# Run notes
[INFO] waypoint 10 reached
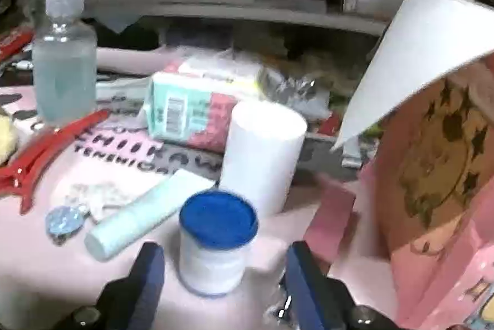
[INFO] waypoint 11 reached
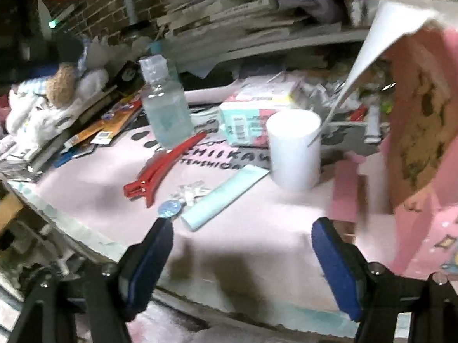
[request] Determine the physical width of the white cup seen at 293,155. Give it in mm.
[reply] 38
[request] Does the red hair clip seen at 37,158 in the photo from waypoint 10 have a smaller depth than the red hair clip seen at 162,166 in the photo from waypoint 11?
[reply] yep
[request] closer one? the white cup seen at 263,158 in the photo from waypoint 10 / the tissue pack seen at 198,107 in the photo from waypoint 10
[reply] white cup
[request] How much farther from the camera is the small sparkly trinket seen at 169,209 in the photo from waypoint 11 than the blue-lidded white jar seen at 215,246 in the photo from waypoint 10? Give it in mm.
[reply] 57
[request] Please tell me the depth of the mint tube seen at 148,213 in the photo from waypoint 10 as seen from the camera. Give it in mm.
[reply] 161
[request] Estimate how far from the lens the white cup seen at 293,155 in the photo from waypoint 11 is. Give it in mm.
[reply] 164
